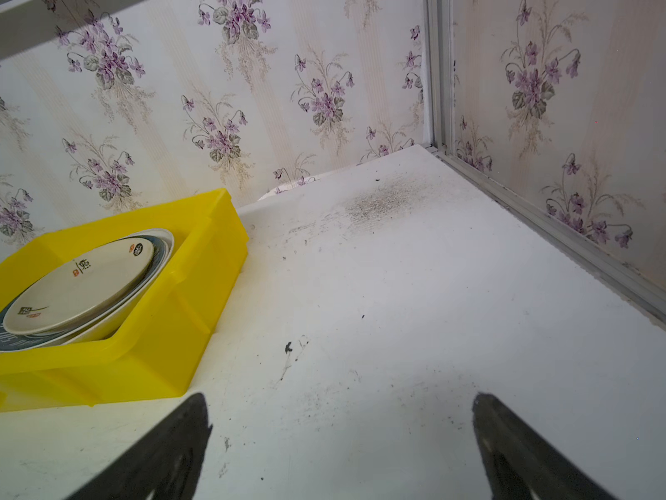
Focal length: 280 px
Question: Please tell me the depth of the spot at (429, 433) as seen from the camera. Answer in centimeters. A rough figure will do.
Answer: About 20 centimeters from the camera.

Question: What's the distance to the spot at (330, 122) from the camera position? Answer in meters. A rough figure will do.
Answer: Its depth is about 0.57 meters.

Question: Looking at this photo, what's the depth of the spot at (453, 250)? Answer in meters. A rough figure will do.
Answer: Its depth is about 0.32 meters.

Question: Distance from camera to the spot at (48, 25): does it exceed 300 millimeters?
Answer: yes

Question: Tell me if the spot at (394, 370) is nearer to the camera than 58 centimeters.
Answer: yes

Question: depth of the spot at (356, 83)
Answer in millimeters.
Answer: Looks like 540 millimeters.

